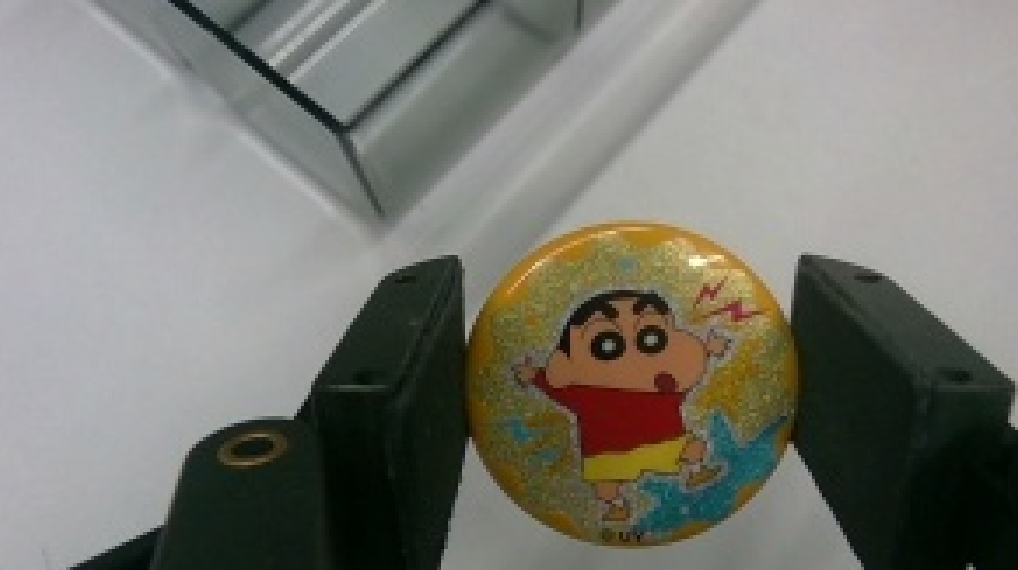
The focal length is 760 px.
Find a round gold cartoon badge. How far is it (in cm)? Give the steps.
Pixel: (631, 344)
Endpoints: (470, 384), (795, 384)
Size in the image = 795 - 470 = 325 px
Real size ≈ 3.9 cm
Distance = focal length × real size / size in the image = 760 × 3.9 / 325 = 9.1 cm
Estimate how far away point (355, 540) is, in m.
0.074
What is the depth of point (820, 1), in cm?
18.6
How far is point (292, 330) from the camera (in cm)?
16.1
